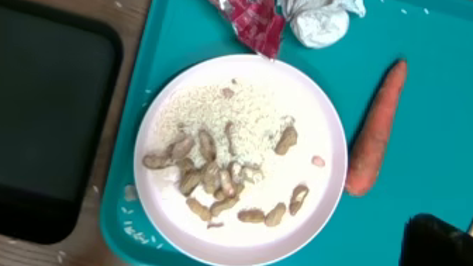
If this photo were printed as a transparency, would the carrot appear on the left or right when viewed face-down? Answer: Left.
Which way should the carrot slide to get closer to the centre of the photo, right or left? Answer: Left.
